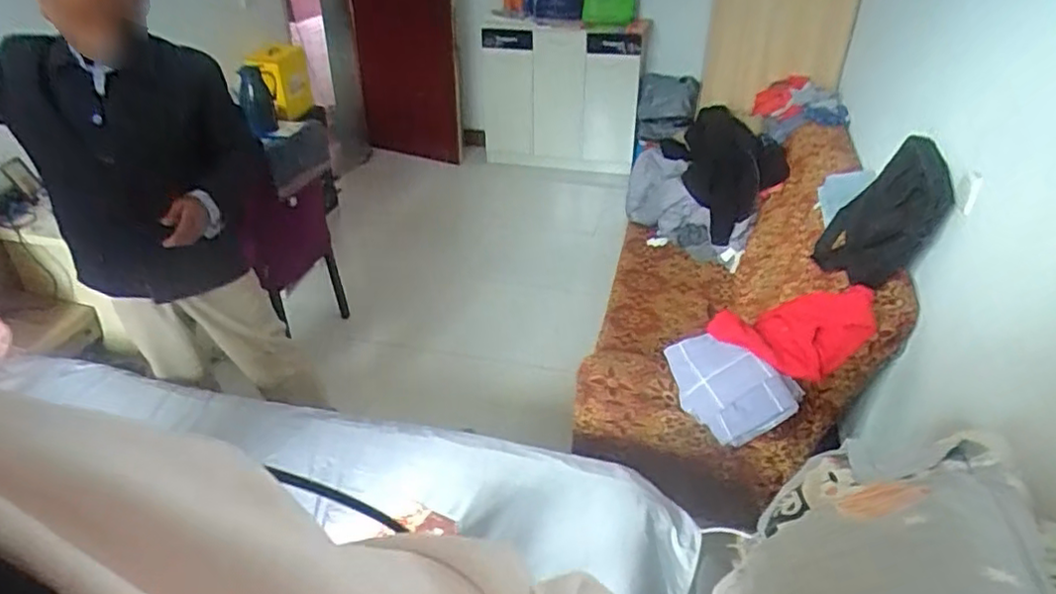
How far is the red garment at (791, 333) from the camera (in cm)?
152.8
